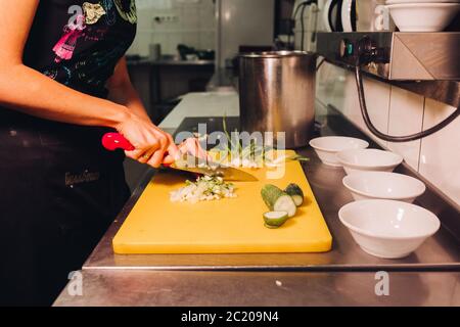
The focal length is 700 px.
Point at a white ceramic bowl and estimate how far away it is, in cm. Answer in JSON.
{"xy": [388, 226], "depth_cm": 116.9}
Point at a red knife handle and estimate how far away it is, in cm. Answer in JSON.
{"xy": [121, 143], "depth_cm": 134.2}
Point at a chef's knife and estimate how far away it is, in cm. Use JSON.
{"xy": [211, 170], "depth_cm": 140.1}
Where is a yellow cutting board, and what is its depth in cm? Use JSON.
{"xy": [222, 221], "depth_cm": 122.4}
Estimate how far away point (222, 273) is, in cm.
108.8
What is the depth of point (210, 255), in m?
1.14
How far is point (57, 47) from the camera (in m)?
1.36
